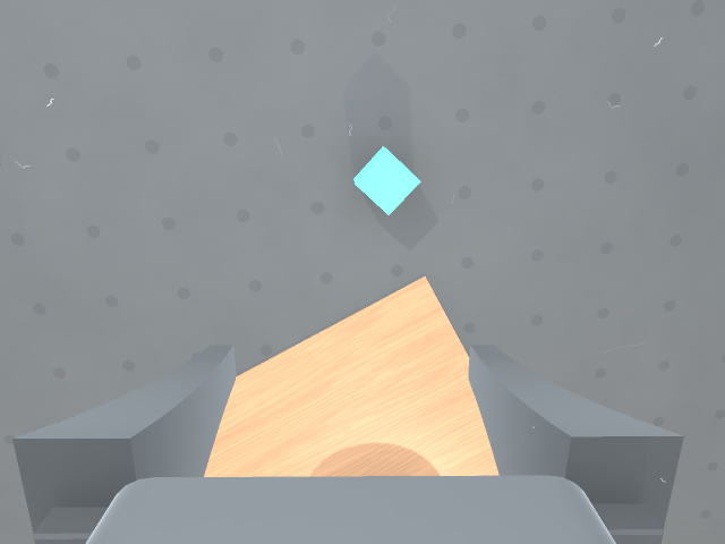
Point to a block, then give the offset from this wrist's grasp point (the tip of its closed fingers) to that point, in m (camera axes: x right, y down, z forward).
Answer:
[385, 180], offset (0.017, -0.079, 0.170)

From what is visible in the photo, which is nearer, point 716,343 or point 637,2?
point 637,2

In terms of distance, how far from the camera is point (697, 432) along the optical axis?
40.9cm

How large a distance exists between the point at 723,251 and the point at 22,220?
480mm

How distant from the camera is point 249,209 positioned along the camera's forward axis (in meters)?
0.336

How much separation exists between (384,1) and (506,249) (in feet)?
0.582

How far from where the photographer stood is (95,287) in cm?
34.7

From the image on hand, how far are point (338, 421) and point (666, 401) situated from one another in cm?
25.7

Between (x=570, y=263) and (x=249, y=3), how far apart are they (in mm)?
269

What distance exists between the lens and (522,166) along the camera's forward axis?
0.337m

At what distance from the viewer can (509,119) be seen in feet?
1.076

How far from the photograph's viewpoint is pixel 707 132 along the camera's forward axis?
337 millimetres

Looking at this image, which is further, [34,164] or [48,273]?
[48,273]

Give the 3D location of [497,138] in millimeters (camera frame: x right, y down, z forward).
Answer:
(88, -87, 331)

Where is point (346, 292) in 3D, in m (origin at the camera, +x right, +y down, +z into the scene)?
(-0.012, 0.015, 0.358)

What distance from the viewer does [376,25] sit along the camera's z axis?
30.7 cm

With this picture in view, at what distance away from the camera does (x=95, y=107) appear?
313 mm
